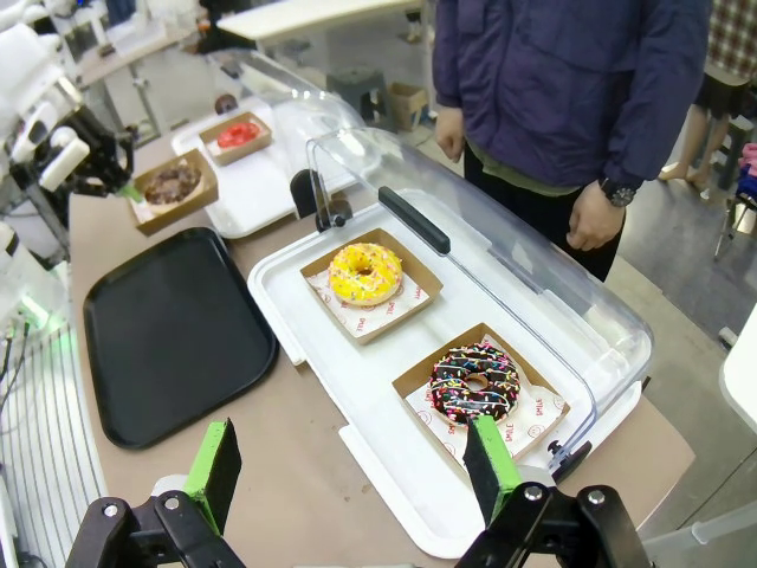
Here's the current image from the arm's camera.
What horizontal direction, left or right, takes the yellow donut to the black tray at x=180, y=337 in this picture?
left
Is a finger opening of 2.4 in too small for the yellow donut? (yes/no)
yes
